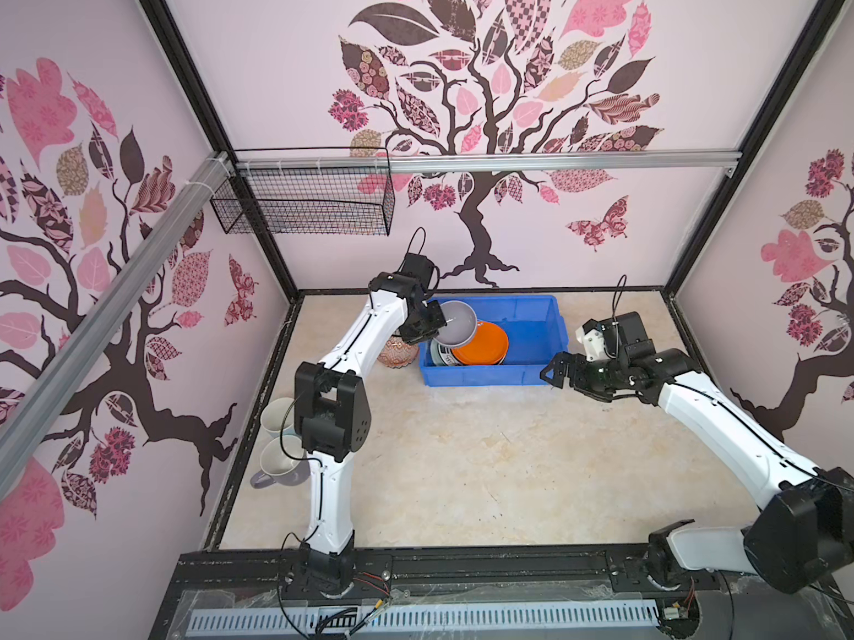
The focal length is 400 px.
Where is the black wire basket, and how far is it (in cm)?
(246, 202), 97.7 cm
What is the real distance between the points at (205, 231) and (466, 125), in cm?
61.5
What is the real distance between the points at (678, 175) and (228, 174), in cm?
107.7
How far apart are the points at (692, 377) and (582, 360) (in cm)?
20.7
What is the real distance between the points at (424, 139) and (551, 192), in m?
0.353
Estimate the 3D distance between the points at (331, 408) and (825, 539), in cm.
61.2
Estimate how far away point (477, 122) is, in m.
0.892
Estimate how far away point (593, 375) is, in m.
0.715
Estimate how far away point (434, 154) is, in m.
0.941
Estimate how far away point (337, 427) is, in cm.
54.9
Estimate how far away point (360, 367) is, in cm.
56.4
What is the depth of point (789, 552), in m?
0.413
